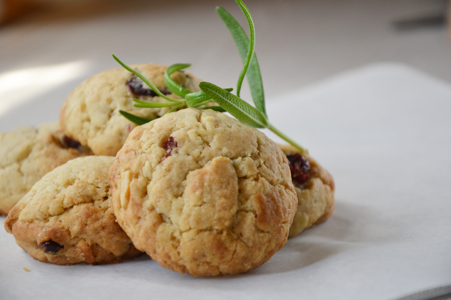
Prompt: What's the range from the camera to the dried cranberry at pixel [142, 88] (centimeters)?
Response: 22.7 cm

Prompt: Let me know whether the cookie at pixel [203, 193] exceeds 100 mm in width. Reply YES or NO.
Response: NO

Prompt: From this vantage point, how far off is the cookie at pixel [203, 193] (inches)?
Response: 7.4 in

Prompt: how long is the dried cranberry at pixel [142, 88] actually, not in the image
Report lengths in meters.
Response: 0.014 m

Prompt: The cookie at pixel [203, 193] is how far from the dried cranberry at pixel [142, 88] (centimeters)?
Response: 5.4 cm

